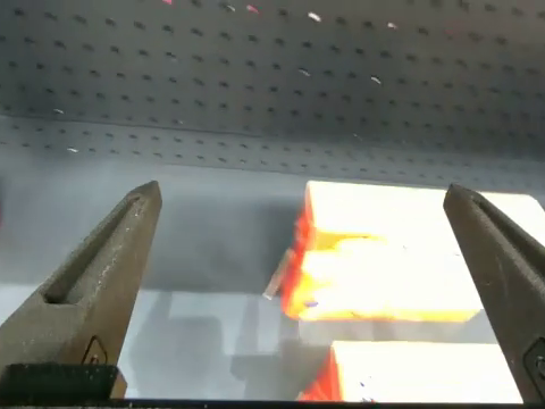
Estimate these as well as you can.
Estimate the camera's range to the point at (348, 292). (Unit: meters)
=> 0.284
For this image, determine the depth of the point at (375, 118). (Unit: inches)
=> 14.7
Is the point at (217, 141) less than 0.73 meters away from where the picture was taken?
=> Yes
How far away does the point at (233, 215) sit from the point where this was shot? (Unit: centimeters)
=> 38.4
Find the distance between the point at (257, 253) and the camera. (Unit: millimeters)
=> 358
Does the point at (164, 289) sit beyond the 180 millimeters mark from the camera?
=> Yes
